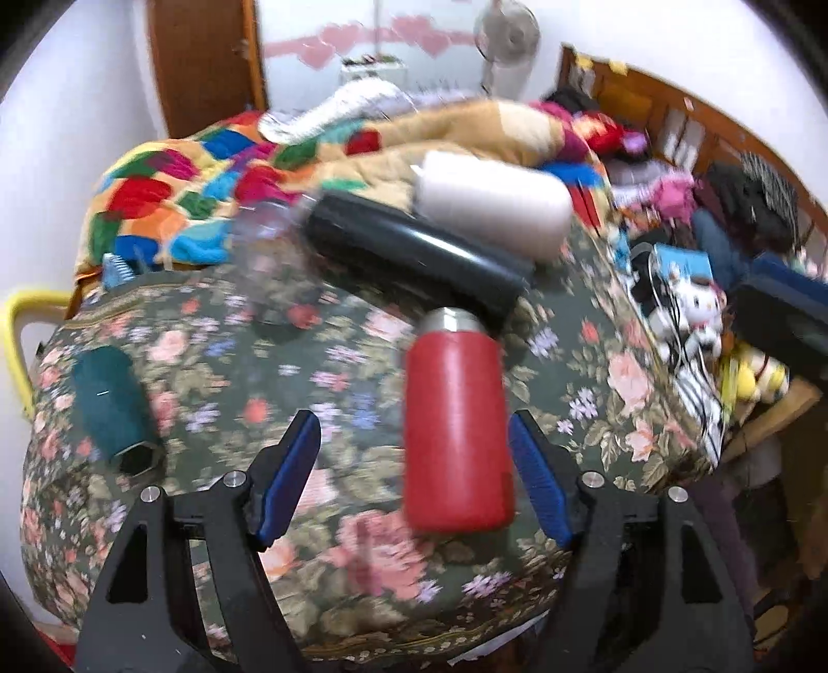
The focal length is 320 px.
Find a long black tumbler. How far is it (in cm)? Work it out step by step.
Position in the image: (414, 254)
Endpoints: (403, 288), (429, 222)
Size in pixels = sqrt((429 - 403)^2 + (288 - 222)^2) = 71 px
True size ≈ 5.3 cm
Distance from the camera = focal length * true size / size in pixels = 320 * 5.3 / 71 = 23.9 cm
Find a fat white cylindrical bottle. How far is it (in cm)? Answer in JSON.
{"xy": [491, 207], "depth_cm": 24.1}
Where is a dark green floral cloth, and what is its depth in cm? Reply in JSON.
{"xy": [218, 383], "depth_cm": 21.6}
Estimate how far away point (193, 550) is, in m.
0.142
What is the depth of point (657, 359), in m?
0.313
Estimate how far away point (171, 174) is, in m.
0.518
